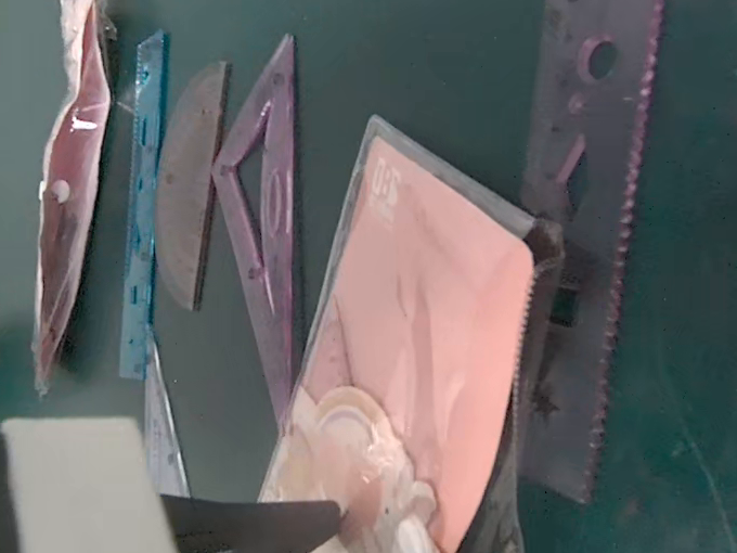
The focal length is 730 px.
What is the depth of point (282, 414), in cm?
24.5
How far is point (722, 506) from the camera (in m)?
0.135
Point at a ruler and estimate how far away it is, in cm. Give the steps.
Location: (604, 11)
Edge pixels: (536, 82), (650, 98)
Size in pixels = √((650 − 536)² + (98 − 82)²) = 115 px
Real size ≈ 2.8 cm
Distance = focal length × real size ÷ size in pixels = 730 × 2.8 ÷ 115 = 17.8 cm
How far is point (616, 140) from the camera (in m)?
0.160
